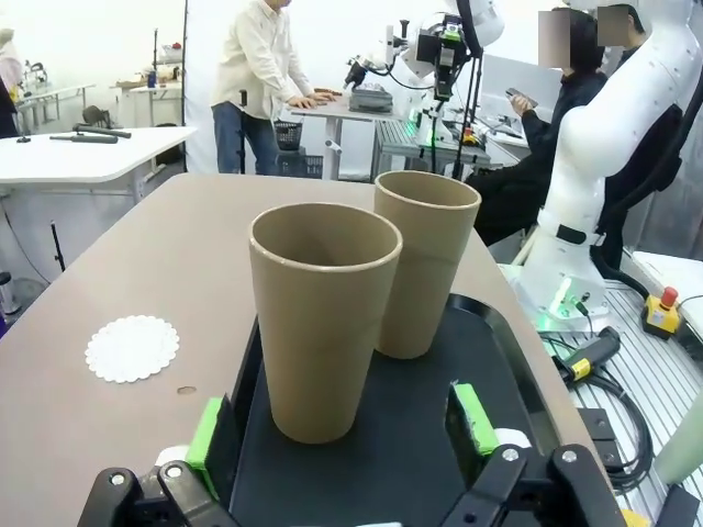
Operator: Report the depth value at pixel (275, 305). Measure in cm.
Robot: approx. 20 cm
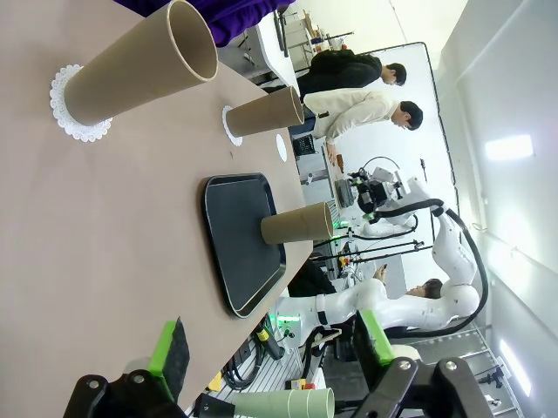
Operator: Report the depth value at pixel (213, 61). Measure in cm.
Robot: approx. 28 cm
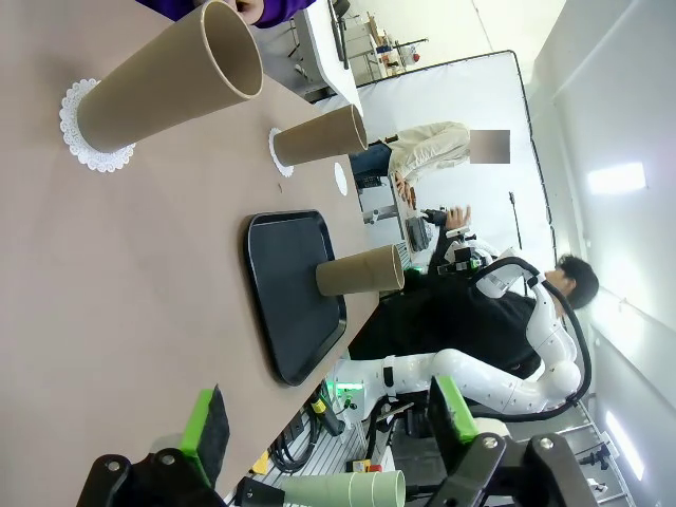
Operator: Report the depth value at pixel (558, 313). Measure in cm.
Robot: approx. 106 cm
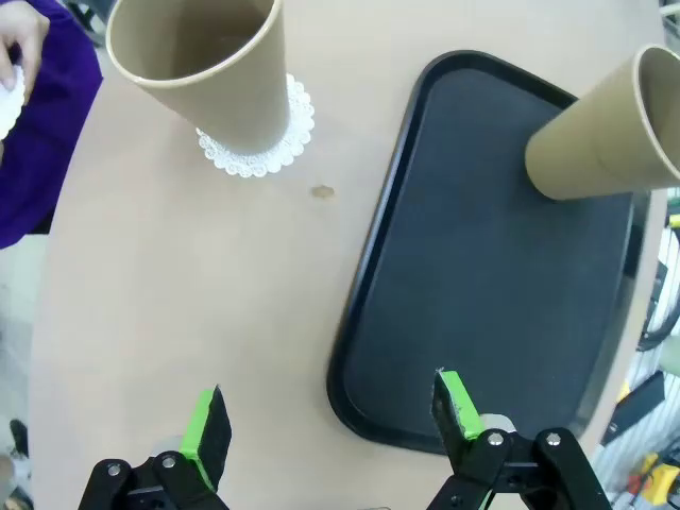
Operator: Report the depth value at pixel (149, 487). Measure in cm.
Robot: approx. 8 cm
